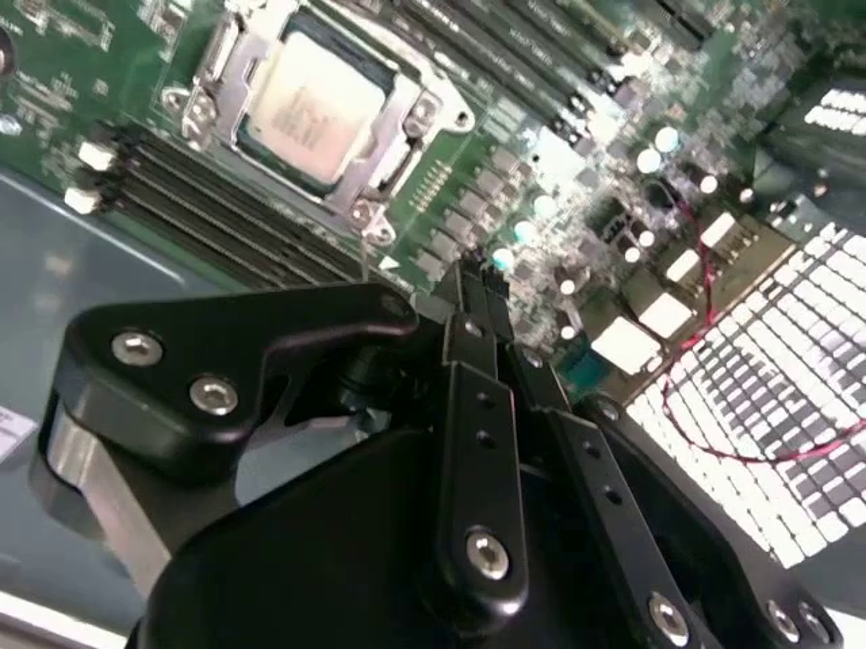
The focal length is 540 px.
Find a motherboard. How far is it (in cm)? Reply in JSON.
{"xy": [278, 142], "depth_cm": 20.0}
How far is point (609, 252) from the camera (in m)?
0.223
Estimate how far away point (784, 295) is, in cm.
17.7
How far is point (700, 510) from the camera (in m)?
0.096
